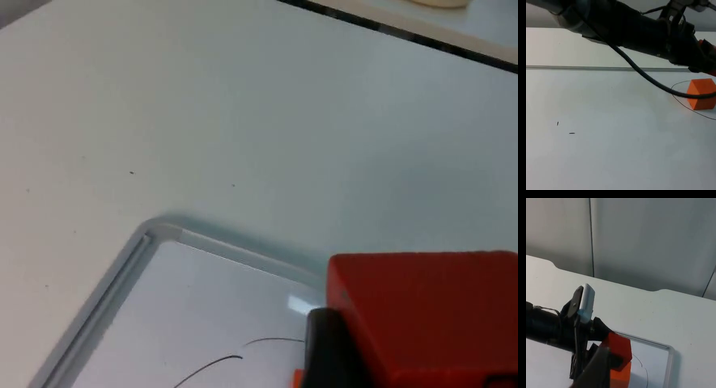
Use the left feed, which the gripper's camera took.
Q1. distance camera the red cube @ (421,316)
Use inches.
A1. 4.1 inches.

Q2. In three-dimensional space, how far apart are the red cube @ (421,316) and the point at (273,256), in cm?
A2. 21.5 centimetres.

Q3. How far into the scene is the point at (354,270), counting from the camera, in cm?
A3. 12.5 centimetres.

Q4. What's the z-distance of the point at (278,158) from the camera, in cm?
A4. 39.9 centimetres.

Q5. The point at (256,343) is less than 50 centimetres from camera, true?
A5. Yes.

